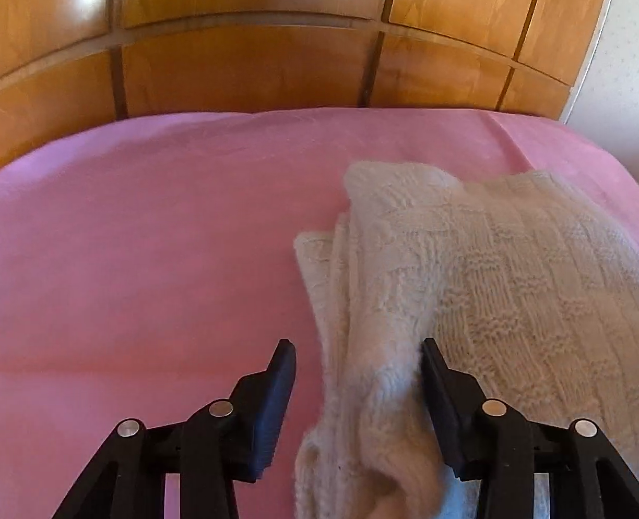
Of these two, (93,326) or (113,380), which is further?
(93,326)

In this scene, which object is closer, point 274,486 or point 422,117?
point 274,486

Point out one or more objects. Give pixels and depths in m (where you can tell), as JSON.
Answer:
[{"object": "pink sheet", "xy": [122, 244], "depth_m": 0.208}, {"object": "cream cable-knit sweater", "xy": [503, 286]}]

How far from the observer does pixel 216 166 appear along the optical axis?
0.29m

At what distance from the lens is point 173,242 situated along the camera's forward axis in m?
0.21

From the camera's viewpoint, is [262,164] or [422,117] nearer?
[262,164]

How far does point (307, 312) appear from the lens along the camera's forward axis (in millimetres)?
186

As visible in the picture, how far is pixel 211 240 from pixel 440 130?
0.37m

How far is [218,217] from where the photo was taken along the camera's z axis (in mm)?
237

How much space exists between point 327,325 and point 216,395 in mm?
67

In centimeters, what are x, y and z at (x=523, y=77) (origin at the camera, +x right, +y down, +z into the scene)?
(49.4, -46.8, 58.6)

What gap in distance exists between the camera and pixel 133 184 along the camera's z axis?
0.856ft

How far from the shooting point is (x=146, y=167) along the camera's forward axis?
283 millimetres

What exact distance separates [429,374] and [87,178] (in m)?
0.35

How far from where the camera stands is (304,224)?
0.24m

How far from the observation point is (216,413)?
7.5 centimetres

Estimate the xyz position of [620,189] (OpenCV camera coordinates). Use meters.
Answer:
(0.623, -0.158, 0.436)

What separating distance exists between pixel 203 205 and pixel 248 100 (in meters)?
0.26
